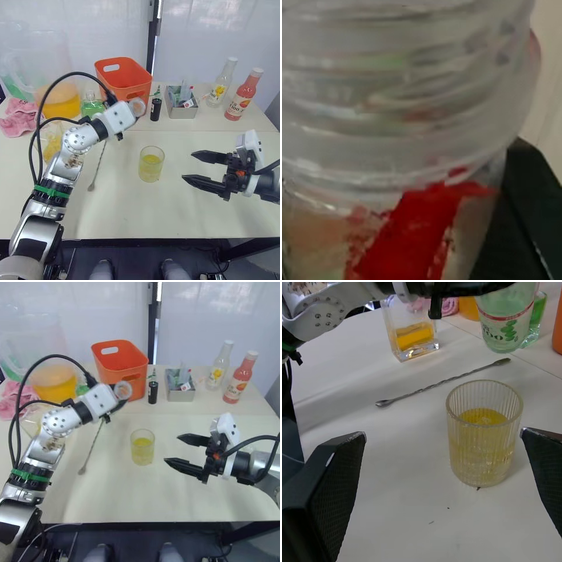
The spot at column 357, row 196 lies at roughly 2.4 inches from the camera.
The distance of the spot at column 415, row 243 from the spot at column 300, row 201 is about 0.6 inches.
From the lens, the spot at column 300, row 201 is about 2.5 inches away.
The distance from the camera to the spot at column 415, row 243 is 2.6 inches.
In this image, the depth of the spot at column 346, row 211 is roughly 2.4 inches.
The distance between the lens and the spot at column 386, row 232 is 2.5 inches.
From the lens, the spot at column 520, row 214 is about 2.7 inches away.
